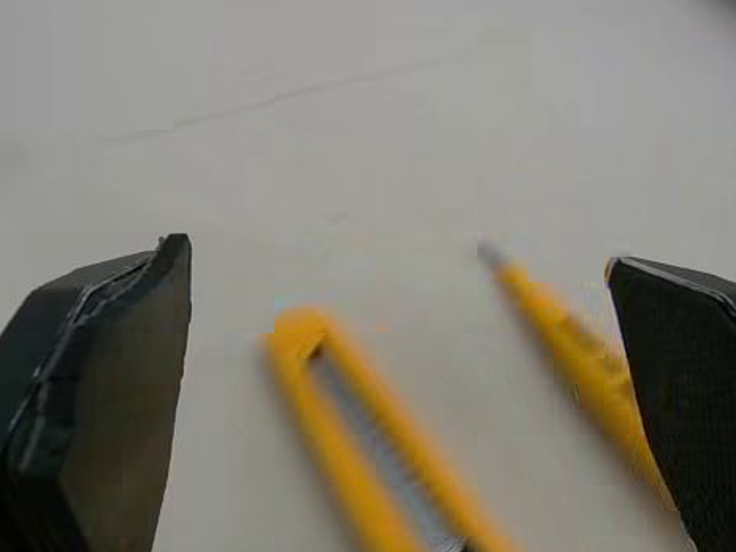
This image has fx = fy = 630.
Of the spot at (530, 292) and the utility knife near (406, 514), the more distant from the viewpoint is the spot at (530, 292).
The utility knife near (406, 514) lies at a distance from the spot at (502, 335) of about 7.1 cm.
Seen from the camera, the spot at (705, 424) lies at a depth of 7.1 cm.
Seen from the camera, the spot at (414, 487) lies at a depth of 16.6 cm.
